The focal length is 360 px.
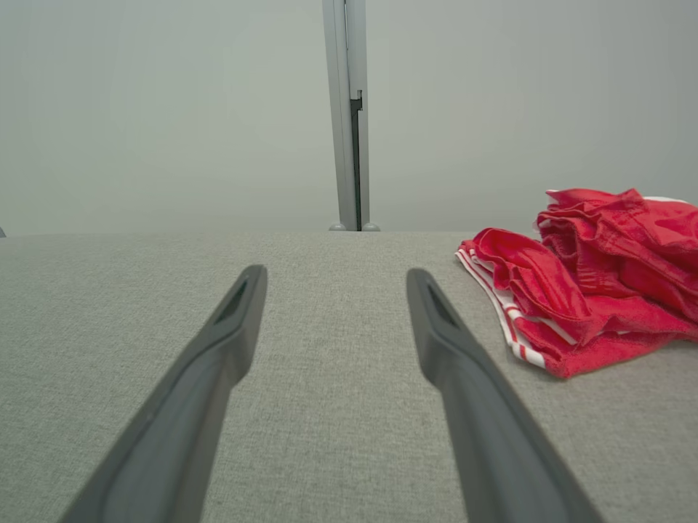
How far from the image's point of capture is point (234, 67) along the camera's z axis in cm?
62.5

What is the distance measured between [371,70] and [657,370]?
564 mm

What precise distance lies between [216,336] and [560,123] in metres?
0.69

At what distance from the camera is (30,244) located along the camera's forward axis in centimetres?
48.8

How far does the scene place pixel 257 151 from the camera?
2.294 feet

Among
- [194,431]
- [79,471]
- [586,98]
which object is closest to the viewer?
[194,431]

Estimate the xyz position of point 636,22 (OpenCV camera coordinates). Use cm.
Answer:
(42.6, -35.5, 50.9)

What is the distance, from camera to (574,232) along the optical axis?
292 millimetres

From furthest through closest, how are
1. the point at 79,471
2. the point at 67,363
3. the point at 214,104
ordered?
the point at 214,104
the point at 67,363
the point at 79,471

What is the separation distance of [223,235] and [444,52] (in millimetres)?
454

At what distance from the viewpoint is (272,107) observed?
0.65 m

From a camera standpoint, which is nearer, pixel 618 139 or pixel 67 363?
pixel 67 363

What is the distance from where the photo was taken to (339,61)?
0.60 m

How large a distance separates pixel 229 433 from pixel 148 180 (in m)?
0.73

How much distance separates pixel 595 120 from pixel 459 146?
21.8cm

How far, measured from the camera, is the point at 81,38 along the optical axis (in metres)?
0.64

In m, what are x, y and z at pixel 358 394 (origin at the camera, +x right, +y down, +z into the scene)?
(0.006, 0.084, 0.226)

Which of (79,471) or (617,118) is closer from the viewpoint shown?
(79,471)

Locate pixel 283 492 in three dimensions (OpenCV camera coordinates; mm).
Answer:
(-33, 119, 180)

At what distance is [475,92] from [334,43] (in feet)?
0.82

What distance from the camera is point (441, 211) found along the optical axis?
70.8 centimetres

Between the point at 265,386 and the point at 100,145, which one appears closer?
the point at 265,386

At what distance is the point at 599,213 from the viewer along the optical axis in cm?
24.8
